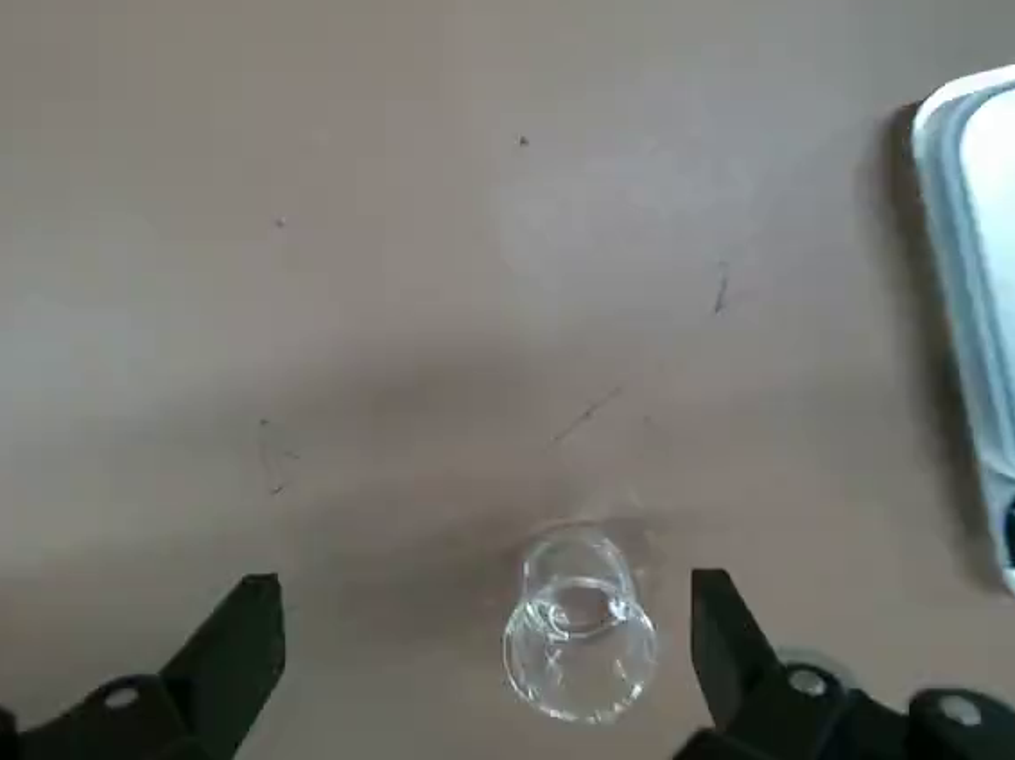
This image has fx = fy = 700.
How broad is the measuring cup? I need it in inches. A rough figure will do. Number only.
Answer:
2
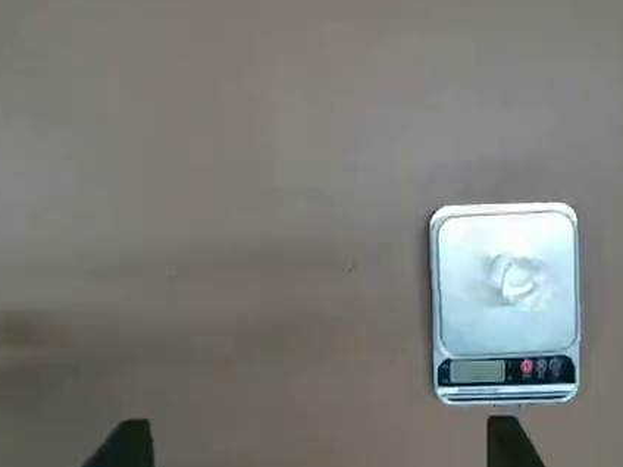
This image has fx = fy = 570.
How broad is the white electronic scale? I need it in inches. A rough figure will do. Number only.
Answer:
6
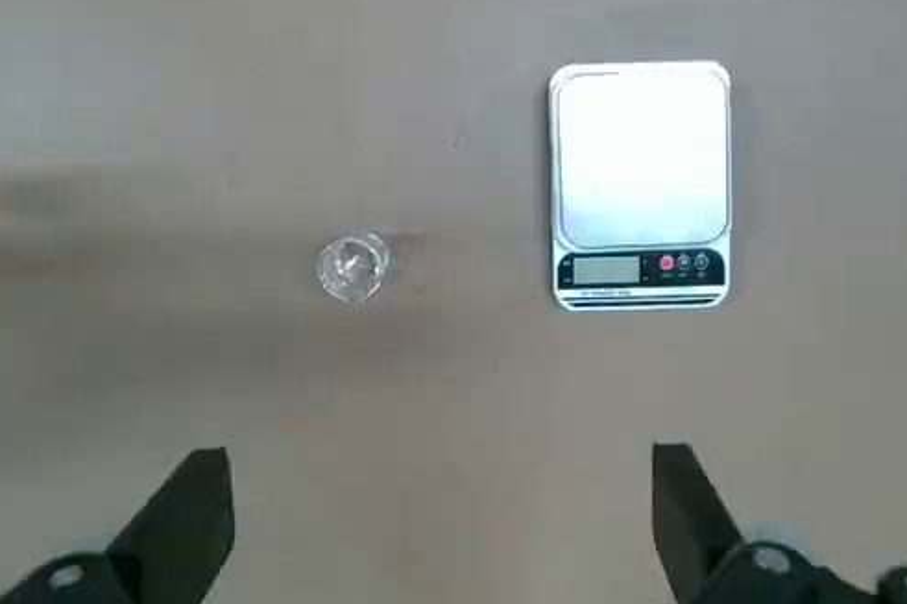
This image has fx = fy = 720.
How broad is the scale? I need it in inches. A rough figure will do. Number only.
Answer:
6
